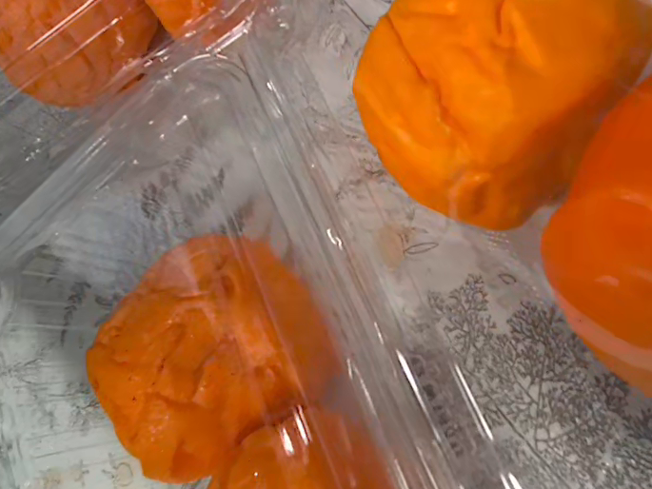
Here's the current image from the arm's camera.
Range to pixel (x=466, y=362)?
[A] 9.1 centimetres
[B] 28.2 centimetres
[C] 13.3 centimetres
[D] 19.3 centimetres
D
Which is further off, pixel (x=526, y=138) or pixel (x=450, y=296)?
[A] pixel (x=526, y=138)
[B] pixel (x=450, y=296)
B
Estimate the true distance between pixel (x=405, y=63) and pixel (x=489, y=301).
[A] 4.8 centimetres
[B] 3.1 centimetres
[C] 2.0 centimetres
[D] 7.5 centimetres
D
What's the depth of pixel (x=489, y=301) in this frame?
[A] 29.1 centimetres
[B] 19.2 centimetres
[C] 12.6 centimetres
B
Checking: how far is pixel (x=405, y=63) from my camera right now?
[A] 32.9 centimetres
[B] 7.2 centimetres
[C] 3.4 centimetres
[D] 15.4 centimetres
D
